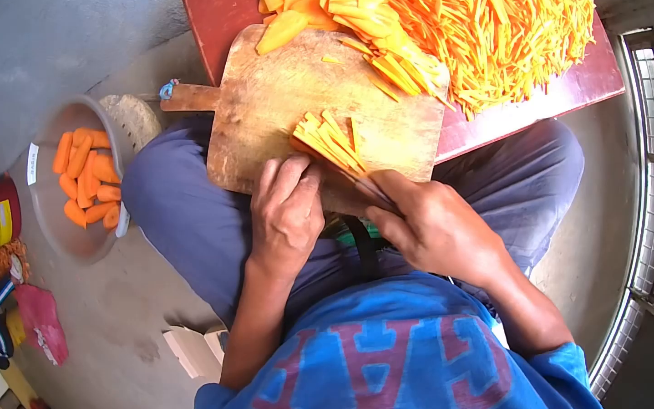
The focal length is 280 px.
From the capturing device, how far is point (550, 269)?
2.841 ft

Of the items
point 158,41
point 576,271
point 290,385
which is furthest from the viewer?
point 576,271

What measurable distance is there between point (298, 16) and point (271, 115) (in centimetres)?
14.2

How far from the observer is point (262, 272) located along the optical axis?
314mm

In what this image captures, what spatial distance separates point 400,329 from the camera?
0.251 m

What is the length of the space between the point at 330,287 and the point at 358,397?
0.670ft

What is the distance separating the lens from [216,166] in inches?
13.75

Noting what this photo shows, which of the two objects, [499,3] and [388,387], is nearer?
[388,387]

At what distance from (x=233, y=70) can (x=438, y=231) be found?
12.32 inches

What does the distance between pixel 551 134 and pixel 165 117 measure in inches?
37.52

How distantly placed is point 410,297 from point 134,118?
625 millimetres

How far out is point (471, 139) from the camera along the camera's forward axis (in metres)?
0.367

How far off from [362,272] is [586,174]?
3.795 feet

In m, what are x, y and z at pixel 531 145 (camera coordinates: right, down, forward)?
(0.322, -0.099, 0.347)

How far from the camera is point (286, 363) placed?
24.7 centimetres

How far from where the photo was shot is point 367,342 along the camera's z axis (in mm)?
251

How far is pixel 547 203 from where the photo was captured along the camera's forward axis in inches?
12.84

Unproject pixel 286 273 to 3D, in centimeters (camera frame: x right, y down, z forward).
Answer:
(-4.7, 7.9, 31.4)

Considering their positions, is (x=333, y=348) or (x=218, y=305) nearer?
(x=333, y=348)

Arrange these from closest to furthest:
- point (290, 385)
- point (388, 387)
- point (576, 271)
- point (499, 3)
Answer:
point (388, 387), point (290, 385), point (499, 3), point (576, 271)

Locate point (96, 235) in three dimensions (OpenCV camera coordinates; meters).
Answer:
(-0.536, 0.064, 0.481)

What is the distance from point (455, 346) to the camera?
0.707 feet

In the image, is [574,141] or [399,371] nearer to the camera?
[399,371]
